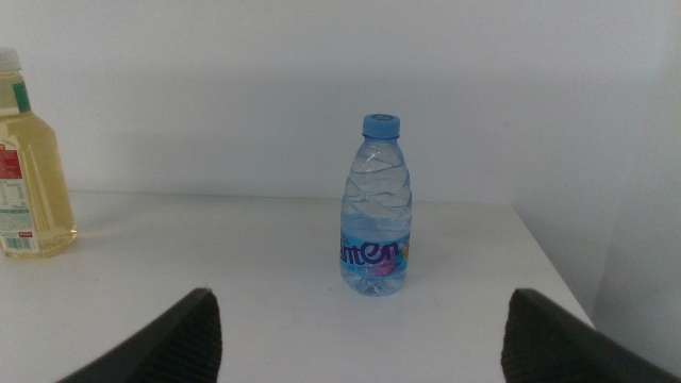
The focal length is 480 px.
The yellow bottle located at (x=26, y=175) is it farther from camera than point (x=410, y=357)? Yes.
